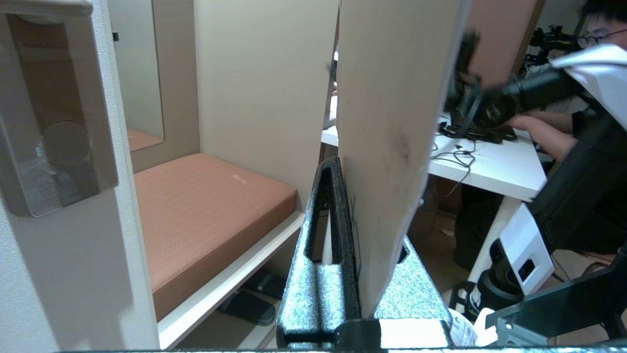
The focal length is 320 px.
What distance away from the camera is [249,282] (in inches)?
46.74

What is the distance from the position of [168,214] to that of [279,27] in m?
0.580

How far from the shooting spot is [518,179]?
30.06 inches

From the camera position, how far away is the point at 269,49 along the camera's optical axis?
3.012ft

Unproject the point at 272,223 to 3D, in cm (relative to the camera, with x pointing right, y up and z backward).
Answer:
(-12.4, -12.7, -94.9)

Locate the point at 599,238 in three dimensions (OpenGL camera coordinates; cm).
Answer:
(89.6, -18.3, -99.0)

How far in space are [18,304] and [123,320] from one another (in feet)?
0.405

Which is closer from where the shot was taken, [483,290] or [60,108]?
[60,108]

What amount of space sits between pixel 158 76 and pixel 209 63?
16.3 cm

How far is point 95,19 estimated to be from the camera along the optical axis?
0.827 ft

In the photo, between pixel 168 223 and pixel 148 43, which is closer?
pixel 168 223

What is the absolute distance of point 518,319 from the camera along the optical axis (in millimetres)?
311

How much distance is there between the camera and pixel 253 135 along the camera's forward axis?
1056 millimetres

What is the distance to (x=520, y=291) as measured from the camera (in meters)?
0.567

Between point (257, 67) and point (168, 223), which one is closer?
point (168, 223)

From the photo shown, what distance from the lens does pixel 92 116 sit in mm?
255

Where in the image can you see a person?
(583, 122)

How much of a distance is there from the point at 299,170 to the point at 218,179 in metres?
0.257

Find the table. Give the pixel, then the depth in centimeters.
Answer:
(484, 166), 81.5 centimeters
